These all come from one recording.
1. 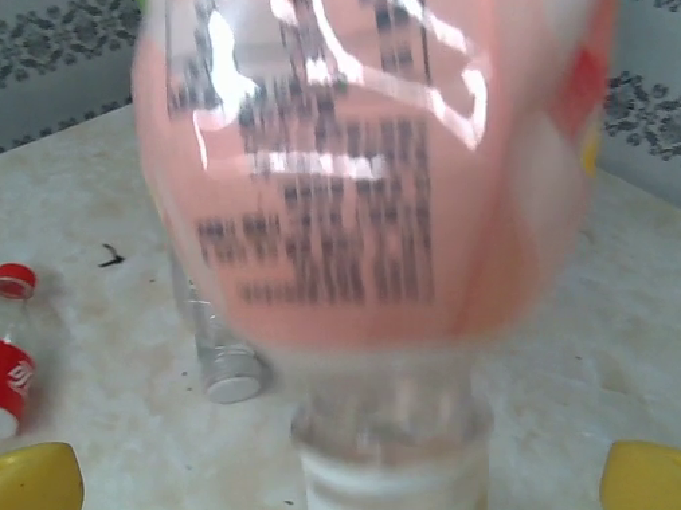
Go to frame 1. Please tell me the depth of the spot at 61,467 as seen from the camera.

8.6 centimeters

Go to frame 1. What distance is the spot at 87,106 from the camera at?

69.6 centimeters

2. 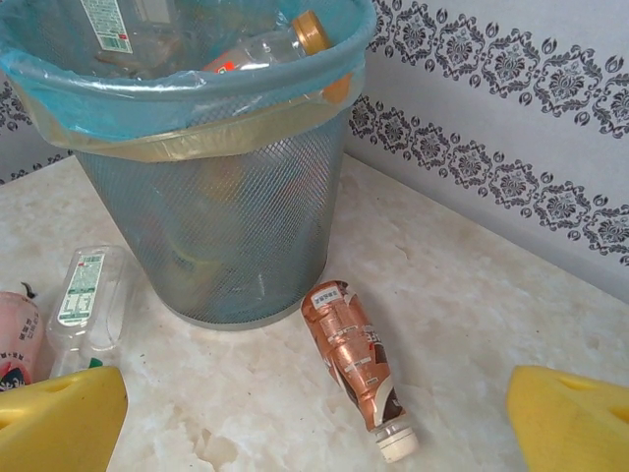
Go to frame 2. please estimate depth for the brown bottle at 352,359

34.3 centimeters

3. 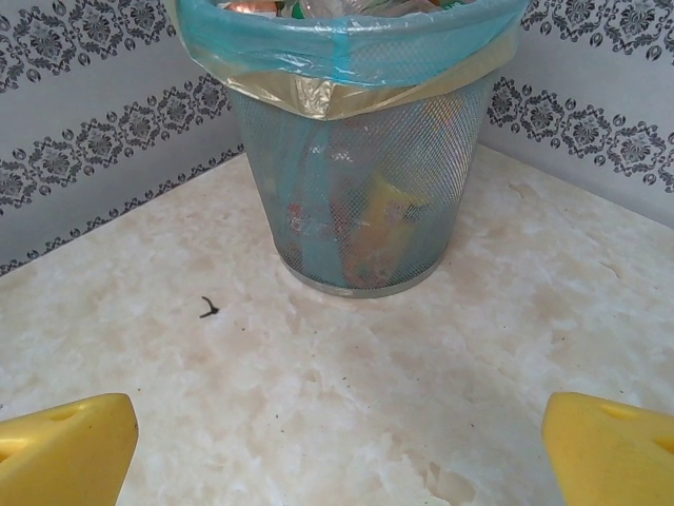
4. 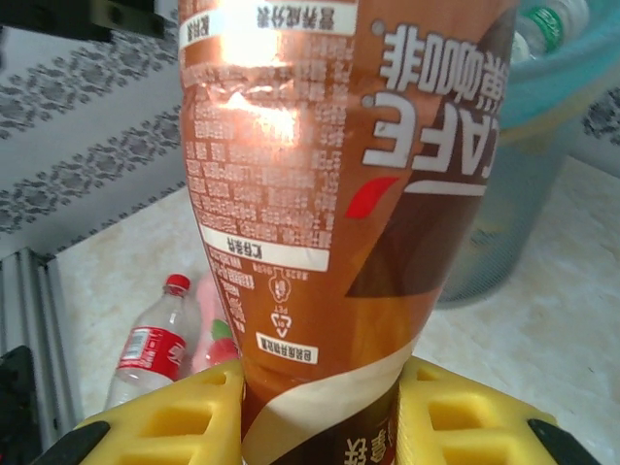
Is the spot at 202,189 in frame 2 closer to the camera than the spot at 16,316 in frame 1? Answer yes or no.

Yes

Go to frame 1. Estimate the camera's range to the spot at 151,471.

34.3 centimeters

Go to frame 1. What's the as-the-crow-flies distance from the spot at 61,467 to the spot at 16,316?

35.6 centimeters

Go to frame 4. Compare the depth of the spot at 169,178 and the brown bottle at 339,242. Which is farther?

The spot at 169,178

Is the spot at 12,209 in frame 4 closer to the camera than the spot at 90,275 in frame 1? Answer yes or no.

No

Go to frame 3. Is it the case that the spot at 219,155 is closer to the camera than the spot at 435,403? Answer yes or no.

No

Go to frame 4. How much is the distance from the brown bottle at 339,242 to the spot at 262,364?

2.8 centimeters

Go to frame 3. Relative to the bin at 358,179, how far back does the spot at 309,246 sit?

7.9 centimeters

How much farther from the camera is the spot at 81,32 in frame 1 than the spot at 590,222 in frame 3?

13.0 centimeters

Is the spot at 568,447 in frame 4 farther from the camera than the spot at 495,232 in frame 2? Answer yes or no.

No

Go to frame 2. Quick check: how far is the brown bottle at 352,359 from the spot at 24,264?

41.4 centimeters

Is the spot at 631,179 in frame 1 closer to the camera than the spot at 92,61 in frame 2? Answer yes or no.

No

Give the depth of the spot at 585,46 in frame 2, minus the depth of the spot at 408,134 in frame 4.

31.2 centimeters

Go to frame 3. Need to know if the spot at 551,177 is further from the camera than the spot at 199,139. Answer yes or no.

No

